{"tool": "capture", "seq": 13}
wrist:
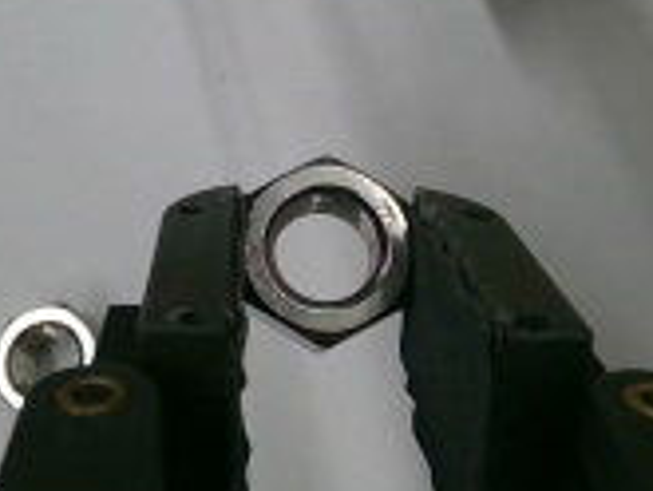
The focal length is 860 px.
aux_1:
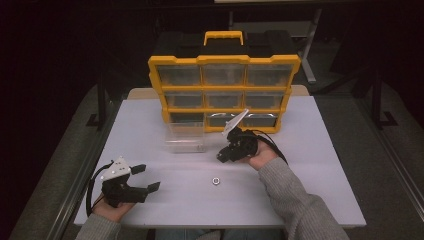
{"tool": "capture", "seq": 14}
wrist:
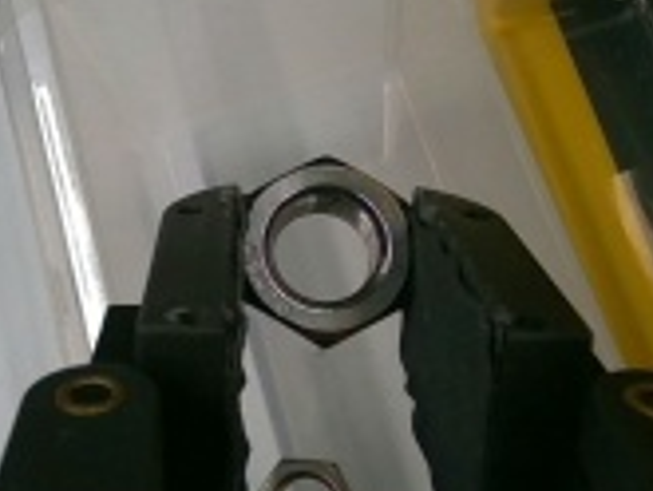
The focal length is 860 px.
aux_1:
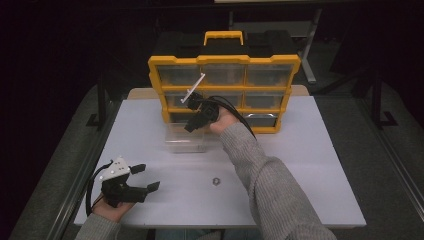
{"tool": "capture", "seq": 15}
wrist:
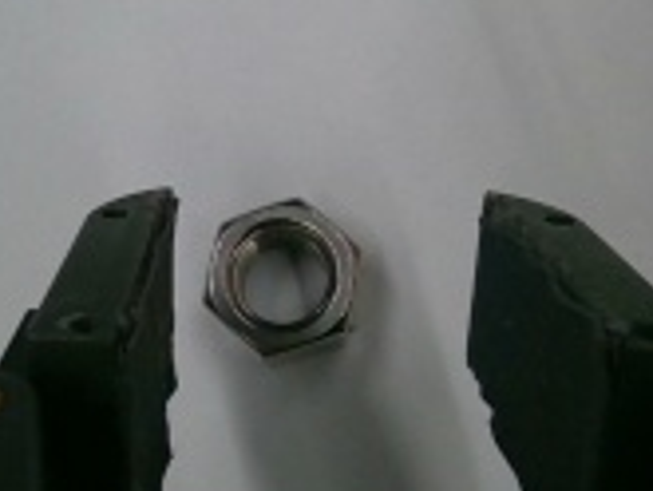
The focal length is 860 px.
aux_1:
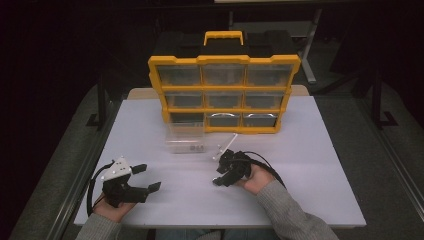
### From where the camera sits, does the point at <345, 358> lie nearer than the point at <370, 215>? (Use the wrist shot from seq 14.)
no

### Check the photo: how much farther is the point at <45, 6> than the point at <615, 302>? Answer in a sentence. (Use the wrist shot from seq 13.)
The point at <45, 6> sits deeper in the scene than the point at <615, 302>, by 29 millimeters.

